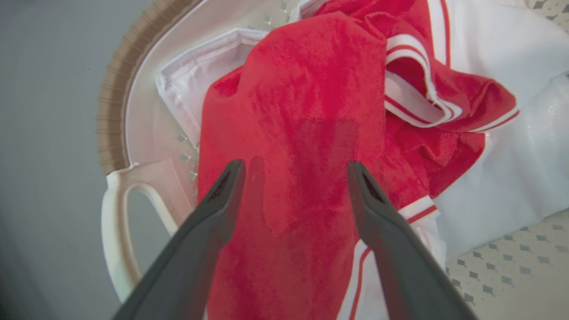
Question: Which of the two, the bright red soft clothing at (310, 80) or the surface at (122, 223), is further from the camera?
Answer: The bright red soft clothing at (310, 80)

